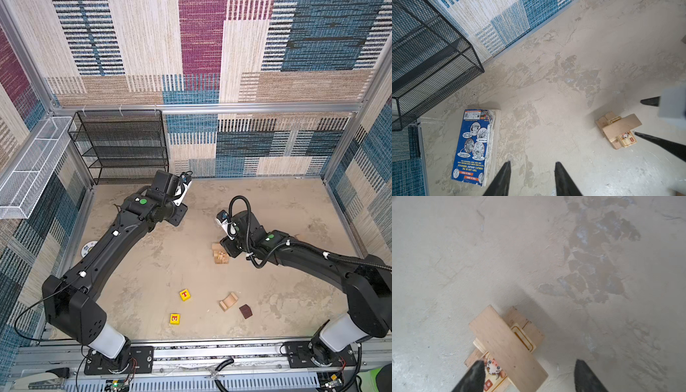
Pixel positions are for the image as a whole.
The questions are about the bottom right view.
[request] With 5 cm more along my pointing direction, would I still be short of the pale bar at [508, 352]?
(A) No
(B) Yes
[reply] A
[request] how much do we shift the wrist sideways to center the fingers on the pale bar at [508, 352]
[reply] left 1.6 cm
